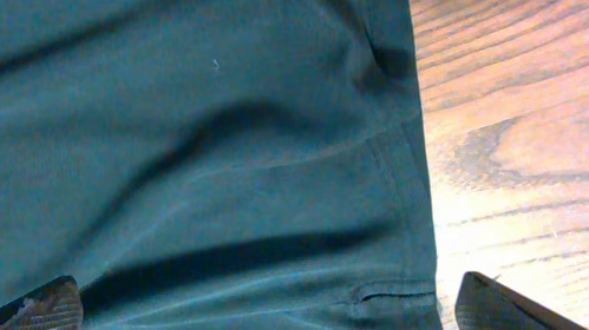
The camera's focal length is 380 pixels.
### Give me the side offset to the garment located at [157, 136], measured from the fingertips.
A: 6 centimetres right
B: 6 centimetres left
B

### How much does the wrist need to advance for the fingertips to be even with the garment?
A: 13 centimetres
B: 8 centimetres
A

